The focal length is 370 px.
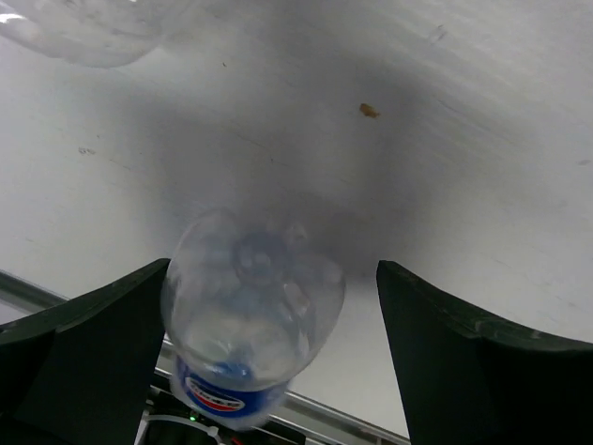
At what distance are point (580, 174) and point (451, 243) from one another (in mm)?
49

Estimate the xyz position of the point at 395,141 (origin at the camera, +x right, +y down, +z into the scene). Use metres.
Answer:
(0.035, -0.028, 0.129)

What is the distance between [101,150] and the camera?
157mm

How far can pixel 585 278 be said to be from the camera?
151 millimetres

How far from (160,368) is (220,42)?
25.0 cm

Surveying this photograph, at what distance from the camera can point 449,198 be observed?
5.50 inches

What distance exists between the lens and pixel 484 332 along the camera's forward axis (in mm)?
76

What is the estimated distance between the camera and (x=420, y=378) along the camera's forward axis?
10.1 centimetres

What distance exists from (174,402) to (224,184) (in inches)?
8.88

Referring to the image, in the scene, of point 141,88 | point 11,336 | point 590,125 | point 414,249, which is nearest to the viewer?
point 11,336

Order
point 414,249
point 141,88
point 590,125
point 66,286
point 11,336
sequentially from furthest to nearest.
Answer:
point 66,286, point 414,249, point 141,88, point 590,125, point 11,336

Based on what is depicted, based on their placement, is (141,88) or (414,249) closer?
(141,88)

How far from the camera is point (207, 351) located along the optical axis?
0.15m

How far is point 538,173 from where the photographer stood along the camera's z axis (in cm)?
12.7

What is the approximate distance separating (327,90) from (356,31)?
20 millimetres

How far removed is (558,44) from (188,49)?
0.11m

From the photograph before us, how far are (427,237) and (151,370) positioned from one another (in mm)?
117

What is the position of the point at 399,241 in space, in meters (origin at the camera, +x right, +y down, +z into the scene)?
(0.044, 0.008, 0.158)

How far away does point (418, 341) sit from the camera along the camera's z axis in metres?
0.10

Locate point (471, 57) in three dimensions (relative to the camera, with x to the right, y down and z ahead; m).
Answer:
(0.051, -0.048, 0.108)

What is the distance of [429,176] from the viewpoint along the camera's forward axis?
0.14 m

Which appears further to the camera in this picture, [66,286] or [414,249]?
[66,286]
